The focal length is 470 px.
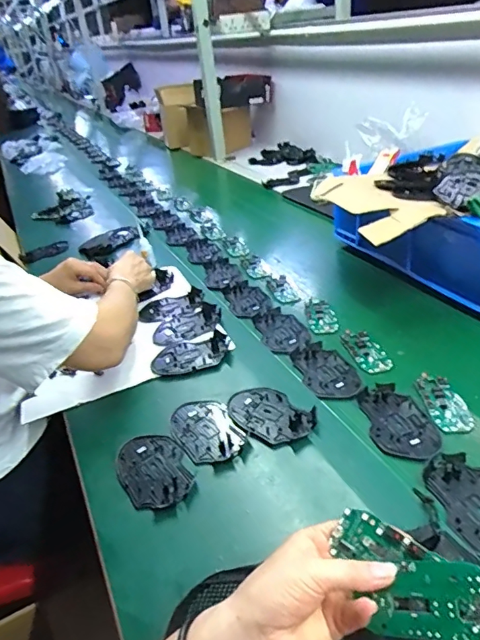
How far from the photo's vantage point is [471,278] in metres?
0.716

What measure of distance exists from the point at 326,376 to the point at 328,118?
115.3 centimetres

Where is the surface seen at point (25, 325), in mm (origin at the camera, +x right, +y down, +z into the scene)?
(-248, 6, 544)

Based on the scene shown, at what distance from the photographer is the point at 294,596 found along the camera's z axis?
314 millimetres

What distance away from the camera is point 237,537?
46.0cm

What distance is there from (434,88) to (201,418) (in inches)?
46.48

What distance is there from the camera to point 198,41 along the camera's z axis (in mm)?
1467

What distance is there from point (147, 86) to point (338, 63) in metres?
1.418

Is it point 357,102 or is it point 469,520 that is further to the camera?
point 357,102

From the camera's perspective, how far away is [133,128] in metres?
2.072

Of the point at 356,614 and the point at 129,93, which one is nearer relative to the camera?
the point at 356,614

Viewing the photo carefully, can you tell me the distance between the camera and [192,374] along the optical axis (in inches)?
26.34

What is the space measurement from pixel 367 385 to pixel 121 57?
222.4 centimetres

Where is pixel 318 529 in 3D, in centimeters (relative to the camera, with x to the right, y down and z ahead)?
(6.1, 16.4, 36.8)

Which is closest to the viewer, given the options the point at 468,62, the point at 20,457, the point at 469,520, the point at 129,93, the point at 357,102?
the point at 469,520

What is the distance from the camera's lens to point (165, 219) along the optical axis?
117.6 cm

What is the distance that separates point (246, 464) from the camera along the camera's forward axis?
0.535 meters

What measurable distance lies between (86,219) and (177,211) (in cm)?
24.5

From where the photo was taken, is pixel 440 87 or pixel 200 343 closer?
pixel 200 343

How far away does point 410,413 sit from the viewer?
22.30 inches

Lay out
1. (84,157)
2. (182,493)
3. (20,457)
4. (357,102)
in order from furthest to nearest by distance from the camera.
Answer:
(84,157) → (357,102) → (20,457) → (182,493)

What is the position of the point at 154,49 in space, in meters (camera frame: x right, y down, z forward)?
(-0.372, -1.173, 2.045)

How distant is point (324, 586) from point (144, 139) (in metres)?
2.086
